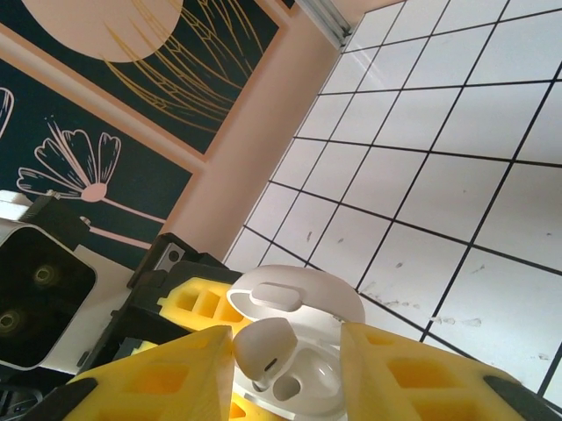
Input: If the white tile @ 448,201 were pushed sideways toward the image's nearest edge, would it go right or left?
Output: right
Input: Seen from the camera, which direction should I sweep my arm to get from the white tile @ 448,201 over to the white earbud @ 266,344: right or left?
Output: left
Input: If you swept your eyes down from the top edge of the picture, which of the white earbud @ 266,344 or the white tile @ 448,201 would you come to first?
Output: the white tile
